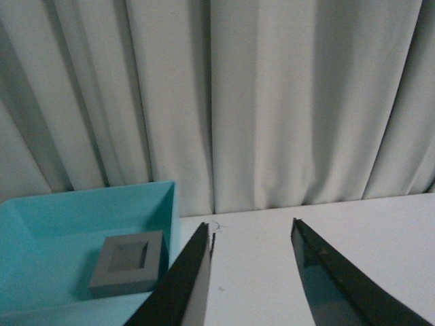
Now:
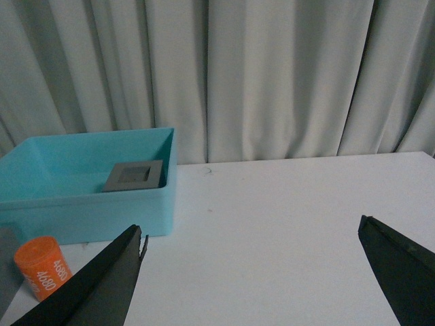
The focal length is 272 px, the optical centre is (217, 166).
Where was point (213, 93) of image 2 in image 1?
[219, 143]
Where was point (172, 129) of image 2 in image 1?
[172, 183]
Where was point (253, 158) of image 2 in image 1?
[267, 206]
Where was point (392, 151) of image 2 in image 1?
[425, 190]
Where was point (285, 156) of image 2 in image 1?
[303, 202]
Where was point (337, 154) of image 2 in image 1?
[362, 197]
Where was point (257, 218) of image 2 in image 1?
[279, 298]
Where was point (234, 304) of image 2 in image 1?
out of view
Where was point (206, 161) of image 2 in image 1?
[213, 212]
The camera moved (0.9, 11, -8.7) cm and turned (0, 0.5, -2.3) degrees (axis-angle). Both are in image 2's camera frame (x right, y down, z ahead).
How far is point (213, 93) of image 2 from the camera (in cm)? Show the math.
Same point in image 1: (219, 143)
Lens distortion: small
With the camera's turn undone = (219, 143) rotated by (0, -0.5, 2.3) degrees = (218, 143)
Shift in y = 143 - 93 = 50 px
Pixels from centre = 143 - 166 = -23 px
Depth = (focal length · move down - pixels from centre · move ahead) / shift = (272 · 11 - (-23) · (-8.7)) / 50 = (2992 - 200.1) / 50 = 2791.9 / 50 = 55.8 cm
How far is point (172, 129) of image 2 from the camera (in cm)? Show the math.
Same point in image 1: (172, 183)
Lens distortion: small
With the camera's turn undone = (172, 183) rotated by (0, -0.5, 2.3) degrees = (169, 181)
Shift in y = 181 - 129 = 52 px
Pixels from centre = 181 - 166 = 15 px
Depth = (focal length · move down - pixels from centre · move ahead) / shift = (272 · 11 - 15 · (-8.7)) / 52 = (2992 - (-130.5)) / 52 = 3122.5 / 52 = 60.0 cm
